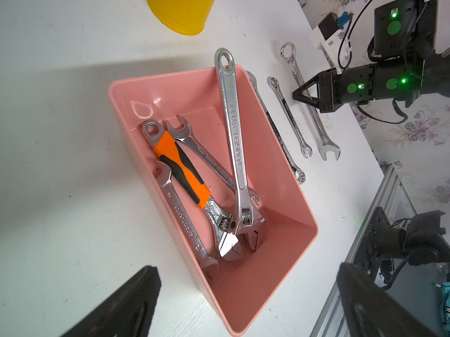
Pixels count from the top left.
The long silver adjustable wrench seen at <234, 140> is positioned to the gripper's left.
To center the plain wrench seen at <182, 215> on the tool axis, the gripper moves 83 mm left and 67 mm down.
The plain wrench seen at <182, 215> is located 160 mm from the end effector's fingertips.
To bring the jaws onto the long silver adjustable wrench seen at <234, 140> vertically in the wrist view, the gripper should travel 6 mm up.
